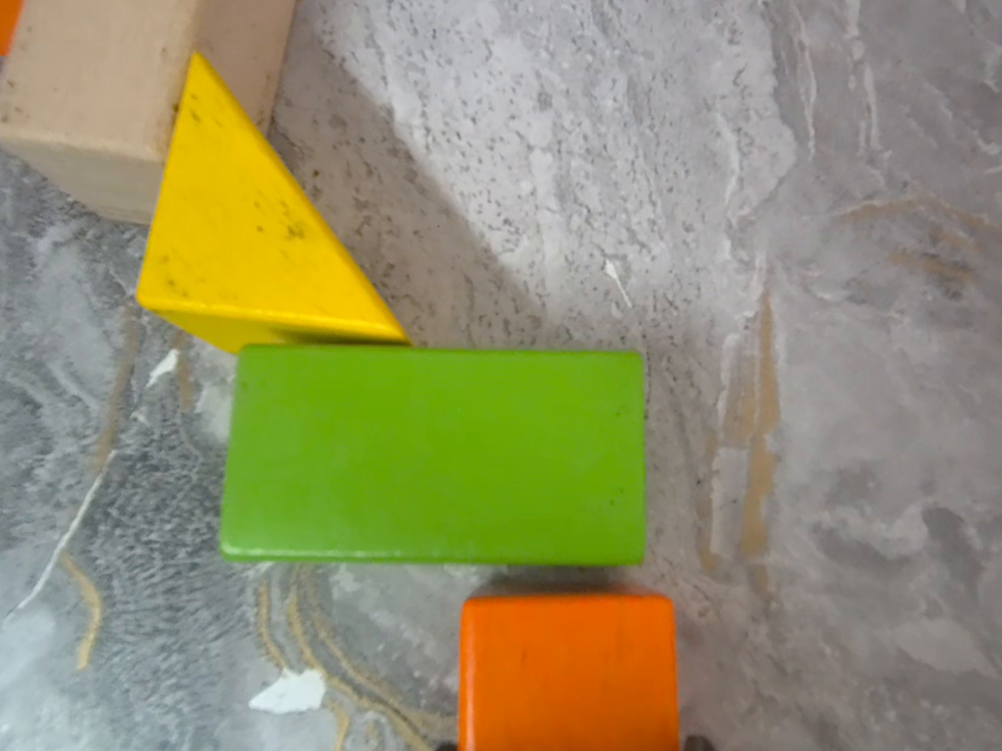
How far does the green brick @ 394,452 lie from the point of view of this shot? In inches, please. approx. 3.8 in
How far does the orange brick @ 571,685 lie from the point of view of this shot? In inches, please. approx. 3.4 in
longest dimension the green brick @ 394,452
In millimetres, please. approx. 60 mm
